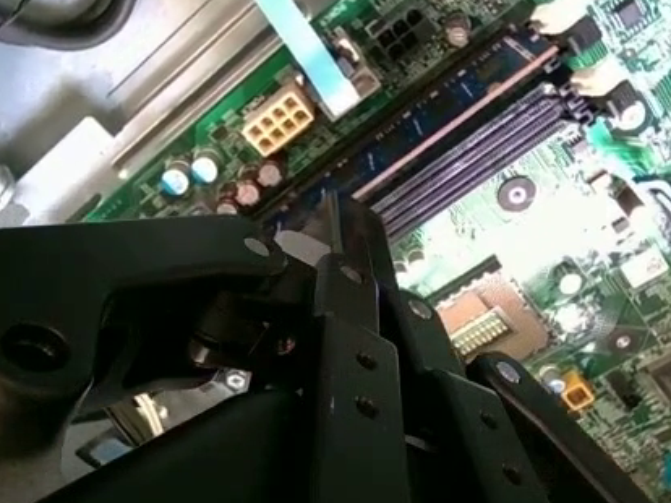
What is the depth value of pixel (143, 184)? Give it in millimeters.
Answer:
196 millimeters
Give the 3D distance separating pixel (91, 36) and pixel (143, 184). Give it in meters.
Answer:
0.045 meters
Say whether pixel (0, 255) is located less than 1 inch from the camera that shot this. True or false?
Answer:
False
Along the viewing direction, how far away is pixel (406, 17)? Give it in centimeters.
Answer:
16.2 centimeters
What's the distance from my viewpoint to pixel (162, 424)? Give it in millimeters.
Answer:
243 millimeters
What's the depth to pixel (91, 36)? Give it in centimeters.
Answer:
18.0 centimeters
